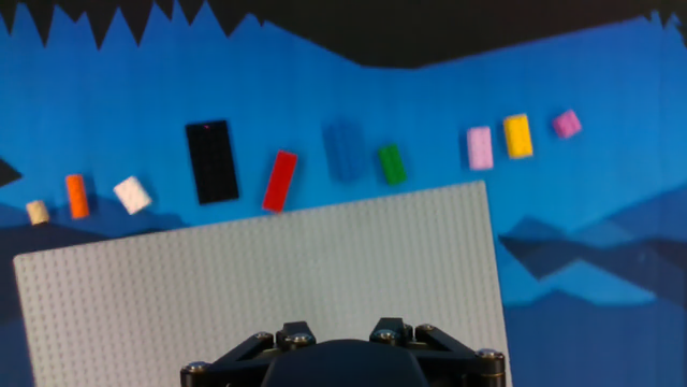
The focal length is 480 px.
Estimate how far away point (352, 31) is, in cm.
39.8
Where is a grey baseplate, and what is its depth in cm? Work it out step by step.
Pixel: (268, 281)
Edges: (31, 350), (498, 283)
Size in the image = √((498 - 31)² + (350 - 283)²) = 472 px
Actual size ≈ 38.4 cm
Depth = focal length · actual size / size in the image = 480 · 38.4 / 472 = 39.1 cm
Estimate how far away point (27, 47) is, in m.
0.375
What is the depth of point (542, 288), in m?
0.422
